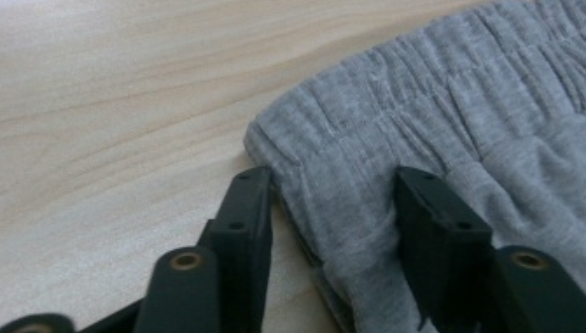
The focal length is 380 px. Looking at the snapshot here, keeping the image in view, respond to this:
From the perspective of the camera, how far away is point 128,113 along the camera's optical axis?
0.396 feet

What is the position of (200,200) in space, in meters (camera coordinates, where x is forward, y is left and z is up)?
(0.116, 0.028, -0.010)

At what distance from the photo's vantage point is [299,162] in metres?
0.105

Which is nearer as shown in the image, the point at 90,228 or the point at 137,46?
the point at 90,228

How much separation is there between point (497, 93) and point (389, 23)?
53mm

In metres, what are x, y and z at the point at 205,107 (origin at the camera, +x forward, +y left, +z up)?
(0.127, 0.029, 0.019)

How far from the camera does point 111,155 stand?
0.115 meters

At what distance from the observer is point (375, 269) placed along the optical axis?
9.4cm

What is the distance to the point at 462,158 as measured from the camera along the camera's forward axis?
4.98 inches

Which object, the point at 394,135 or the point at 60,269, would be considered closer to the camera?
the point at 60,269

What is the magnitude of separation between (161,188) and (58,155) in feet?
0.100

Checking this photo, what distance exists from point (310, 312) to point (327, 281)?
0.044 ft

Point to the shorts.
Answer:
(492, 109)

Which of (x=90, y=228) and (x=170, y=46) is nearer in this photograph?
(x=90, y=228)

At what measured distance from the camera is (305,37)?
5.84 inches

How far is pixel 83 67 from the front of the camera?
0.123 metres

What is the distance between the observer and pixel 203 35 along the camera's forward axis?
138 millimetres

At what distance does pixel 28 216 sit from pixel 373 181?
0.309 feet
